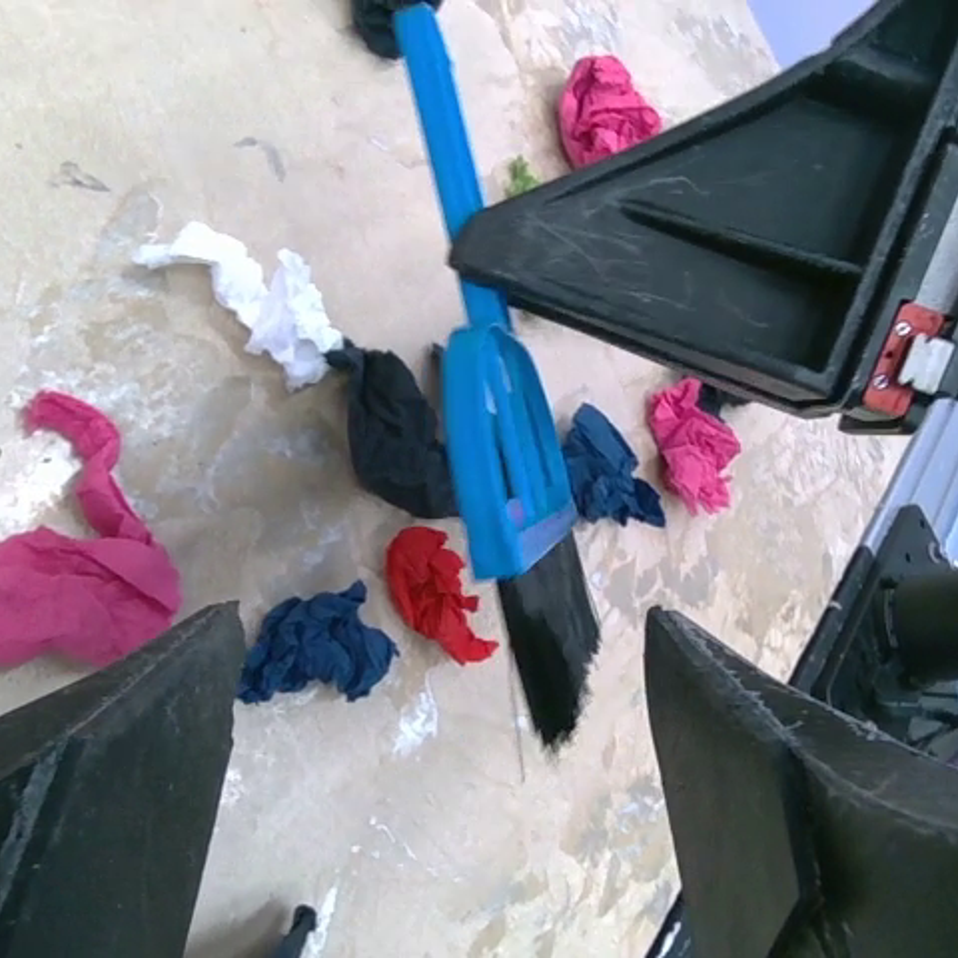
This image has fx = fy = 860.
**Making a two-panel strip of the red scrap at column 438, row 591 and the white scrap at column 250, row 290 arranged as they are in the photo, which panel goes on the right, the white scrap at column 250, row 290 or the red scrap at column 438, row 591?**
The red scrap.

**Reading the objects left to right like words in a sentence, does the white scrap at column 250, row 290 come after or before the black scrap at column 394, row 428?**
Before.

